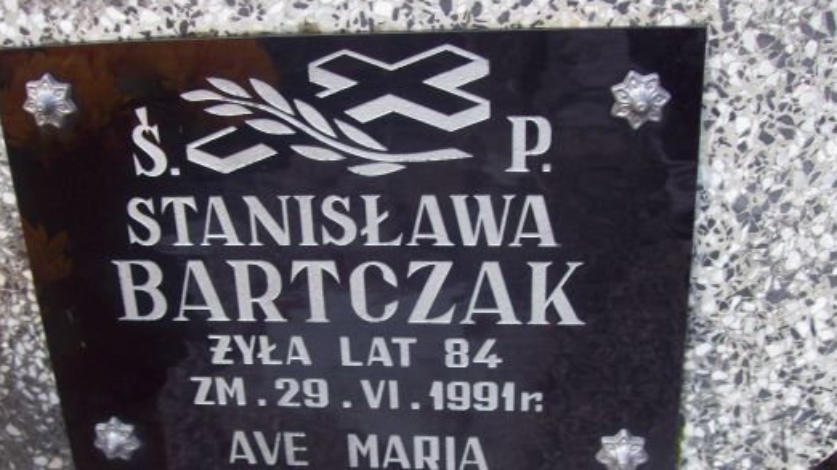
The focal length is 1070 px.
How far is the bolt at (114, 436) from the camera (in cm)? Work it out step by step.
Edge pixels: (93, 440), (141, 440)
Real span ≈ 3.2 cm
Apparent span = 141 - 93 = 48 px
Distance from the camera = focal length * real span / apparent span = 1070 * 3.2 / 48 = 71.3 cm
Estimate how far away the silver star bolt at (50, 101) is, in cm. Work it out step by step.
Edge pixels: (49, 73), (49, 128)
Real span ≈ 3.1 cm
Apparent span = 128 - 73 = 55 px
Distance from the camera = focal length * real span / apparent span = 1070 * 3.1 / 55 = 60.3 cm
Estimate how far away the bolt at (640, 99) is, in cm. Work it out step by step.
Edge pixels: (612, 97), (670, 97)
Real span ≈ 3.1 cm
Apparent span = 670 - 612 = 58 px
Distance from the camera = focal length * real span / apparent span = 1070 * 3.1 / 58 = 57.2 cm
